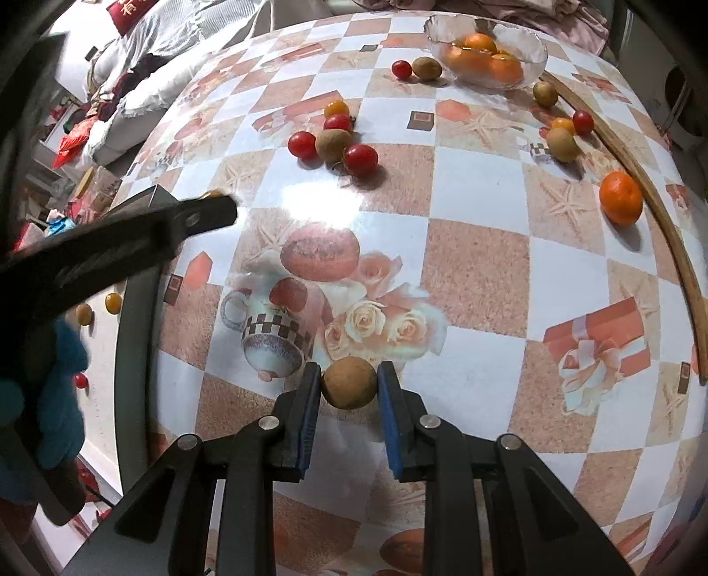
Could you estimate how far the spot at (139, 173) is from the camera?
27.8cm.
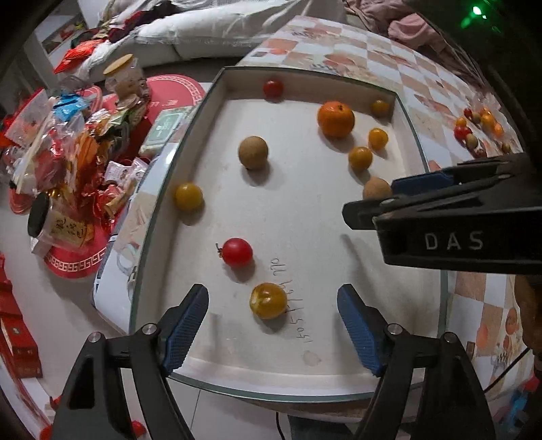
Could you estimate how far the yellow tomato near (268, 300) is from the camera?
11.8cm.
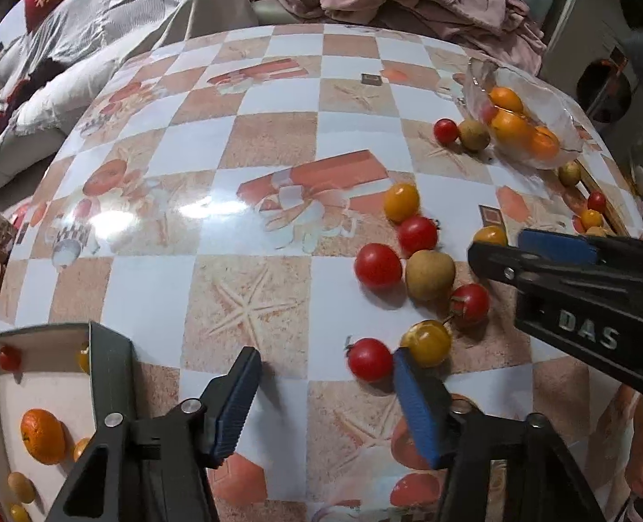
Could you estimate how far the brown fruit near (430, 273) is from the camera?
12.2cm.
